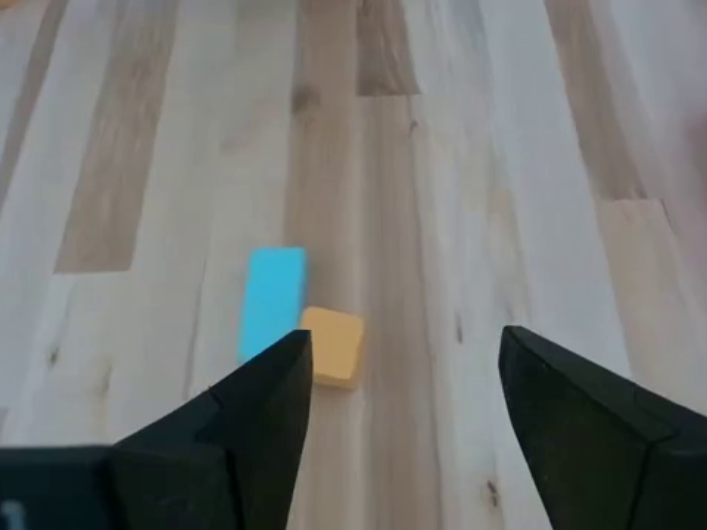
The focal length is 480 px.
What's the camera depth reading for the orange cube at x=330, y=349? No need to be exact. Somewhere near 0.21 meters.
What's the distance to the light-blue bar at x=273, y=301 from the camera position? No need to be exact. It's about 0.24 meters away.
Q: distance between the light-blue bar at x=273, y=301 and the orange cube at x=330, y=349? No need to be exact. 0.04 meters
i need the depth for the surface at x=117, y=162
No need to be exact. The surface at x=117, y=162 sits about 0.30 meters away.
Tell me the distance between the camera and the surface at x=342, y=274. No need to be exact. The camera is 0.26 meters from the surface at x=342, y=274.
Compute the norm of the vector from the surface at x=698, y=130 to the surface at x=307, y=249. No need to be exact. The distance is about 0.24 meters.
